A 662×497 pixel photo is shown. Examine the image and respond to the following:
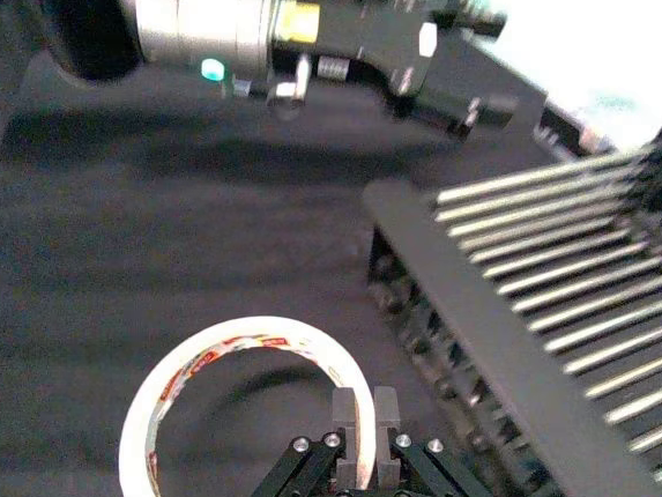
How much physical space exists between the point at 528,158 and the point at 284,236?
0.25m

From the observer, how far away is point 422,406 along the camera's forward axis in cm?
24.2

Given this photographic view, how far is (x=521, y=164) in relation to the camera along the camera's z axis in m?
0.42

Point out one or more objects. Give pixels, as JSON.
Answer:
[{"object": "white tape", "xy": [178, 383]}]

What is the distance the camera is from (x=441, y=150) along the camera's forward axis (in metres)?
0.43

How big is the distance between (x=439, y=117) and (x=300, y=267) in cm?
13.3

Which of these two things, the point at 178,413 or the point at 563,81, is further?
the point at 563,81

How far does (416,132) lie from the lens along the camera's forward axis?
45.6 cm

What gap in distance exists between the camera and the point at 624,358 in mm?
268

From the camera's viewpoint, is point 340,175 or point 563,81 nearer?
point 340,175

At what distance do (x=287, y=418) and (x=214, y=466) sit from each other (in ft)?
0.14

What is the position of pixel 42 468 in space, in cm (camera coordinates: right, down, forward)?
(-13.7, 10.5, 21.6)

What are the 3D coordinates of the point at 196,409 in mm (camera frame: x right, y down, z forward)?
(-70, 85, 239)

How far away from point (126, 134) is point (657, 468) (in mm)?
472

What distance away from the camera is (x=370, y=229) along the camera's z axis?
1.134 feet

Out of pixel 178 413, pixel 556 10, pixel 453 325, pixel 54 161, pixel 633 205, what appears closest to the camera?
pixel 453 325

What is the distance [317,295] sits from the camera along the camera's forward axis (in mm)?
297

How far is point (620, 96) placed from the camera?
1.415 feet
